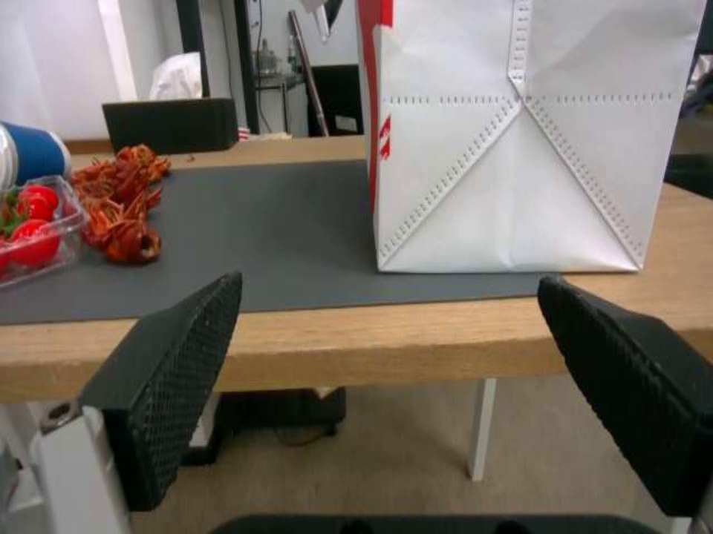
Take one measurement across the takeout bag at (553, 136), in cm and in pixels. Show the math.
Actual size ~ 19.9 cm
Endpoints: (376, 136), (673, 136)
Size in pixels = 673 - 376 = 297 px
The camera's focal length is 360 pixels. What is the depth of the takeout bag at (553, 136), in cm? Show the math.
Depth = focal length * actual size / size in pixels = 360 * 19.9 / 297 = 24.1 cm
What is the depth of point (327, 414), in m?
1.32
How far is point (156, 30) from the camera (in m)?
0.87
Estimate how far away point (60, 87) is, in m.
0.76
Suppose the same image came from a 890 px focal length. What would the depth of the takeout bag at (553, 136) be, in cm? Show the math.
Depth = focal length * actual size / size in pixels = 890 * 19.9 / 297 = 59.6 cm
